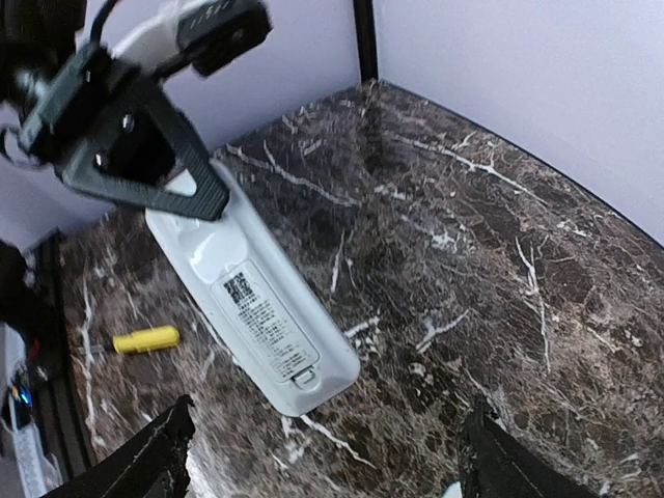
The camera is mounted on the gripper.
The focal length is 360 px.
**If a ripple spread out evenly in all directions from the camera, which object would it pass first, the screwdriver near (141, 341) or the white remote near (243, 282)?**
The white remote

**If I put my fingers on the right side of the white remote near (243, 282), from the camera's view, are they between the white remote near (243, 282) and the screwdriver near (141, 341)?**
No

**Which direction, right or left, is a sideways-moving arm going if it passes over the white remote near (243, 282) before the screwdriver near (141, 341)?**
Left

